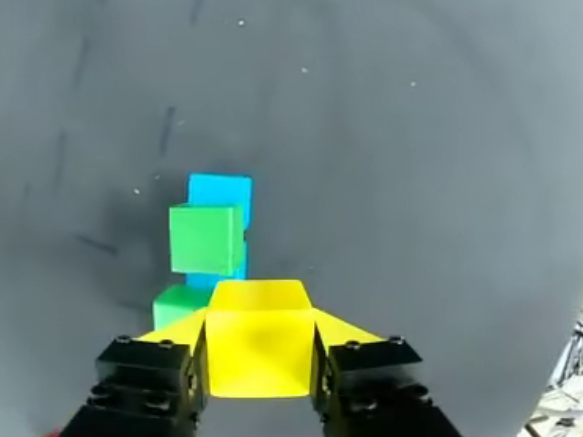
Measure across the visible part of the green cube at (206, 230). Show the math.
Physical size ≈ 3.0 cm
Opposite edges: (206, 206), (206, 272)
Size in pixels = 272 - 206 = 66 px
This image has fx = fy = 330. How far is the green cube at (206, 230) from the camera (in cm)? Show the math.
Distance = focal length * physical size / size in pixels = 330 * 3.0 / 66 = 15.0 cm
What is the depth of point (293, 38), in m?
0.20
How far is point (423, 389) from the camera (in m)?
0.06
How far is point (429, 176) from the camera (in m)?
0.19
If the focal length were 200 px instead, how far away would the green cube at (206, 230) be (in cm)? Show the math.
Distance = focal length * physical size / size in pixels = 200 * 3.0 / 66 = 9.1 cm
